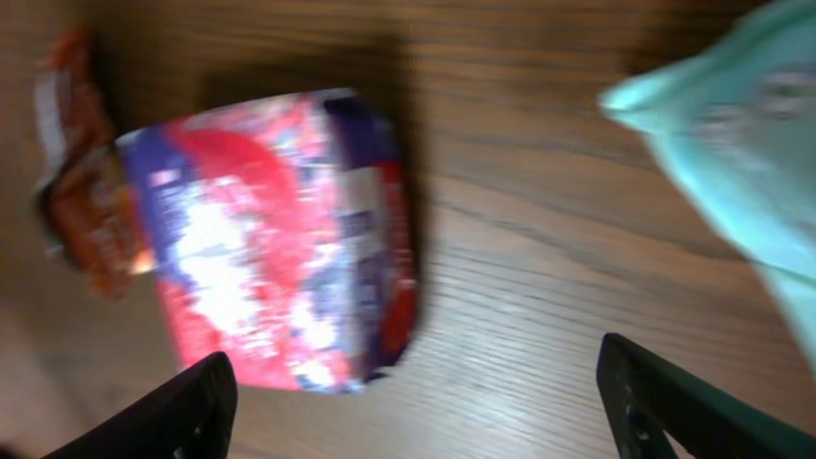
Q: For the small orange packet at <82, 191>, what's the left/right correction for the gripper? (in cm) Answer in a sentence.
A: The off-center distance of the small orange packet at <82, 191> from the gripper centerline is 18.6 centimetres left.
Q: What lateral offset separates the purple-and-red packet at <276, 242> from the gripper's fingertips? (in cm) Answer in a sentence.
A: The left/right gap between the gripper fingers and the purple-and-red packet at <276, 242> measures 5.0 centimetres left.
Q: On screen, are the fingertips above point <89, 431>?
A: Yes.
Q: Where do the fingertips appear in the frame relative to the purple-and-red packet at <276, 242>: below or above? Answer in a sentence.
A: The fingertips appear below the purple-and-red packet at <276, 242> in the frame.
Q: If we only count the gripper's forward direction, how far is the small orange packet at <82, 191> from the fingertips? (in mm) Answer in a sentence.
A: The axial distance from the jaws to the small orange packet at <82, 191> is 150 millimetres.
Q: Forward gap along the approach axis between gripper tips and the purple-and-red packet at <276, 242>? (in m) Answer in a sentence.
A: For the fingertips to be even with the purple-and-red packet at <276, 242>, the arm must advance 0.071 metres.
